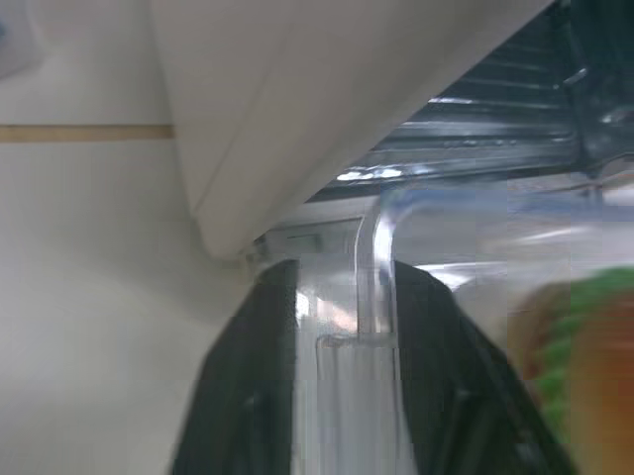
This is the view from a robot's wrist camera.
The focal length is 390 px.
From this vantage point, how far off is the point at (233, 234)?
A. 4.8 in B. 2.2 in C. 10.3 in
A.
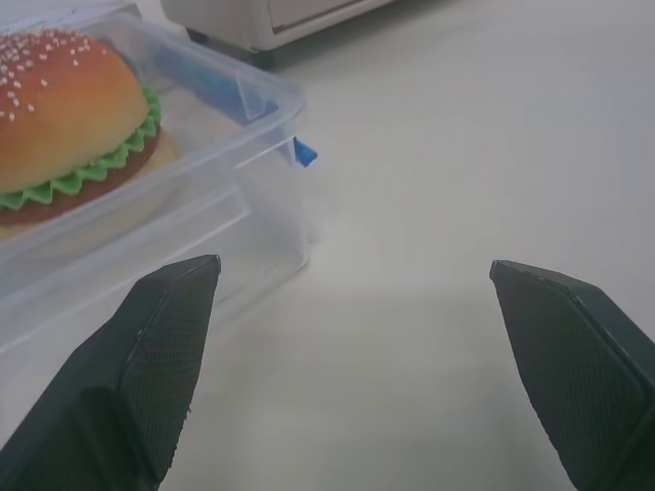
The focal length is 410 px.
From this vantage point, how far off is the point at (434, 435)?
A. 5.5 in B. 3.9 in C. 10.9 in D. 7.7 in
B.
